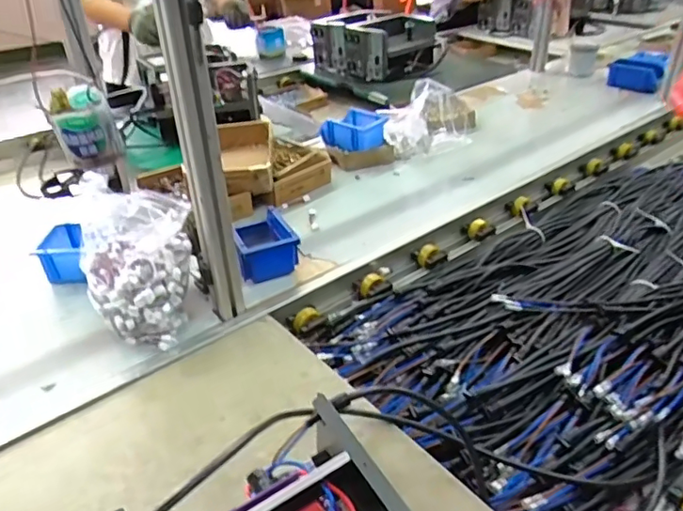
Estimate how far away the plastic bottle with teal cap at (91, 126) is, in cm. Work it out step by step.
Opposite edges: (69, 87), (100, 167)
Real span ≈ 9.3 cm
Span in the image = √((100 − 69)² + (167 − 87)²) = 86 px
Focal length ≈ 550 px
Depth = focal length × real span / span in the image = 550 × 9.3 / 86 = 59.5 cm
